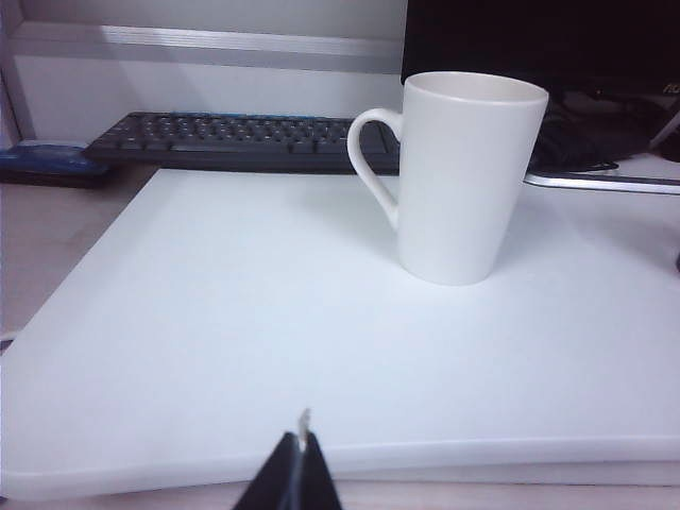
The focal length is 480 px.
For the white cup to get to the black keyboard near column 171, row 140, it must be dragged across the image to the left.
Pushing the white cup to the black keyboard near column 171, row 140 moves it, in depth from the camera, farther
